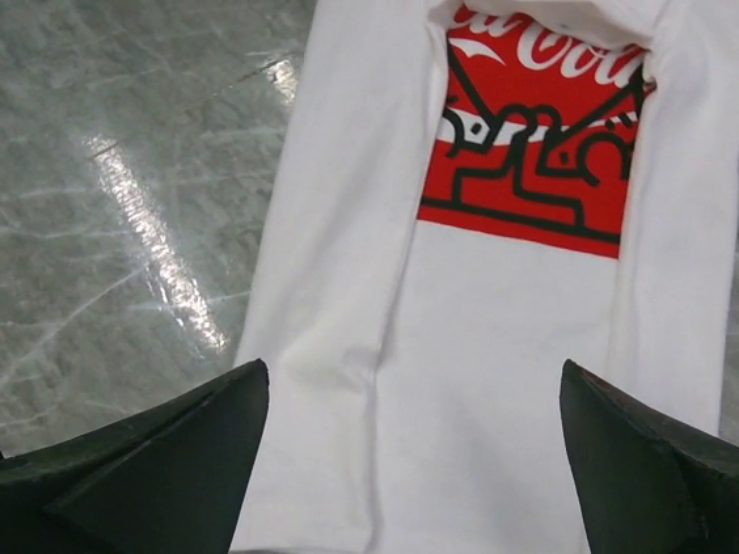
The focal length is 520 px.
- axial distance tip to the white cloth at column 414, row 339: 12 centimetres
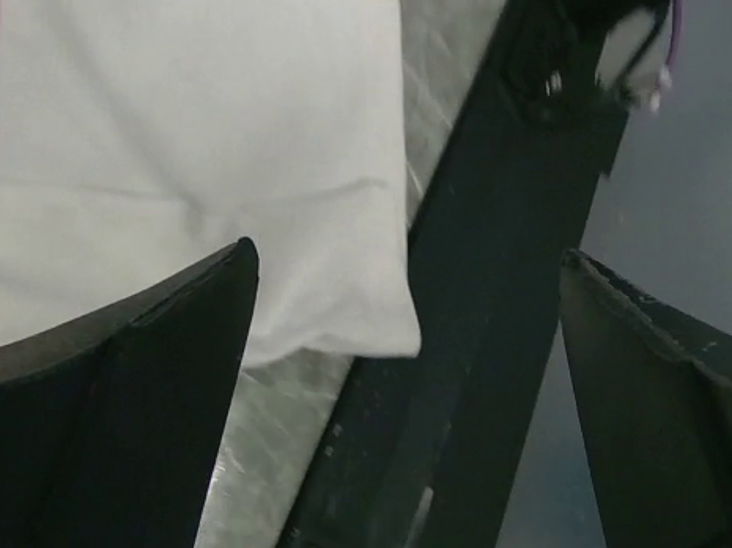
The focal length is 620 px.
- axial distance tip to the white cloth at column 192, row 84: 17 centimetres
